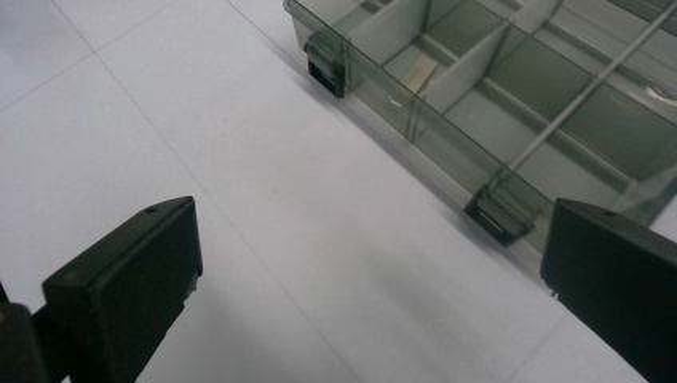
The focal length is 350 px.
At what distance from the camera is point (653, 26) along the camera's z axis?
20.1 centimetres

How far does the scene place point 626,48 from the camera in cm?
20.4

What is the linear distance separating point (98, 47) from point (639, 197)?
0.32 m

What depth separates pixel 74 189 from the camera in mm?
196

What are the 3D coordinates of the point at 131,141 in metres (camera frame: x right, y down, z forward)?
(-0.122, -0.030, 0.205)

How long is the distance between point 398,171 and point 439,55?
8.2 centimetres

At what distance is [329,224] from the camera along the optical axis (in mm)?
178

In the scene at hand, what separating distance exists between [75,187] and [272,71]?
5.20 inches

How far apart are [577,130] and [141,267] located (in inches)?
8.09

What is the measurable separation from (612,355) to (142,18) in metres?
0.33

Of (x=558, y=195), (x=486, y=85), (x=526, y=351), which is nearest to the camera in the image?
(x=526, y=351)

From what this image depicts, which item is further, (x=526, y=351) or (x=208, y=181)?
(x=208, y=181)

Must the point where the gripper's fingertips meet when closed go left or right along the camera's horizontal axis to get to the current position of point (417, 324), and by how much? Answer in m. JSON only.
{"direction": "right", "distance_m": 0.027}

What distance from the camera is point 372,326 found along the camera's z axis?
0.16m

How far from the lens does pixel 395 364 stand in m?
0.15

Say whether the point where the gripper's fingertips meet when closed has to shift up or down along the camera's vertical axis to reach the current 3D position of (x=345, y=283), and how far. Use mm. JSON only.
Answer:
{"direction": "down", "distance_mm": 38}

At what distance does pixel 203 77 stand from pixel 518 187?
0.19m

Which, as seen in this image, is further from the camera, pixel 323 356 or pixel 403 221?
pixel 403 221

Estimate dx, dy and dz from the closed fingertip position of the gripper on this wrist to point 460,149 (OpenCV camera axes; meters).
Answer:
(0.045, -0.025, 0.039)

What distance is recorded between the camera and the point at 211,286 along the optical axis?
17.0 centimetres

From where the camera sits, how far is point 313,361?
15.5 cm

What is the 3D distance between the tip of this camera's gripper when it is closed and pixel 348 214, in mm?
67

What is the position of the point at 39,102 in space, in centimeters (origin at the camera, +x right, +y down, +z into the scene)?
(-19.1, -5.6, 22.0)

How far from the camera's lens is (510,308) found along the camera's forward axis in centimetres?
15.8

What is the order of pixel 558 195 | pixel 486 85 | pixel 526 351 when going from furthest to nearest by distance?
pixel 486 85 → pixel 558 195 → pixel 526 351

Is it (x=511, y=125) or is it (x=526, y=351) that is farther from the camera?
(x=511, y=125)

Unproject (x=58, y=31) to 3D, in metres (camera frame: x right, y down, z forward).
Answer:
(-0.196, -0.112, 0.242)
